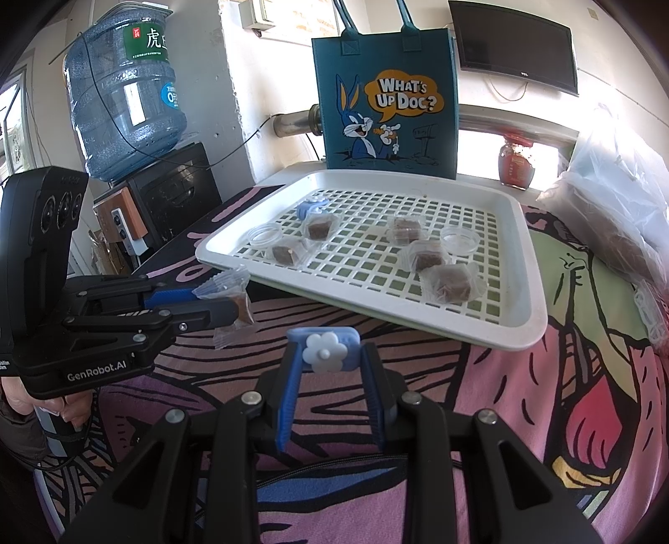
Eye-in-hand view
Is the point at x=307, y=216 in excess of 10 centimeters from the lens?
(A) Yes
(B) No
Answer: A
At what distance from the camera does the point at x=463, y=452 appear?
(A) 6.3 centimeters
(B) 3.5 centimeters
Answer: A
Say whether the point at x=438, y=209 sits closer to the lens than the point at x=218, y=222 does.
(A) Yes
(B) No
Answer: A
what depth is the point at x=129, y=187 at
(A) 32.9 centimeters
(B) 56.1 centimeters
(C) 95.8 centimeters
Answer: A
